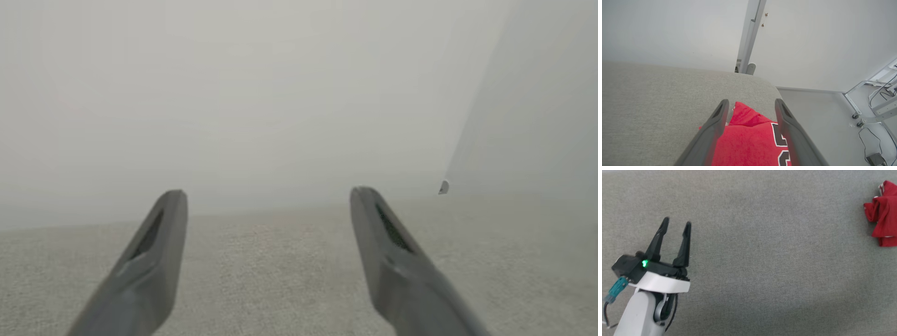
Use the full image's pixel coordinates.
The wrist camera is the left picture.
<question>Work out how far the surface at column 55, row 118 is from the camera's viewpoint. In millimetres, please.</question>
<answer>approximately 407mm</answer>
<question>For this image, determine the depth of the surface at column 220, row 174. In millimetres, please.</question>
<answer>approximately 534mm</answer>
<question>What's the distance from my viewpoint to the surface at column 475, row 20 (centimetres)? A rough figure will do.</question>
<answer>approximately 61cm</answer>
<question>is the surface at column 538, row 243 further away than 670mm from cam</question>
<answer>no</answer>
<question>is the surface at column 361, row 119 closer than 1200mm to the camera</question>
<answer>yes</answer>
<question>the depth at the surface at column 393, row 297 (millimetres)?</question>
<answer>approximately 81mm</answer>
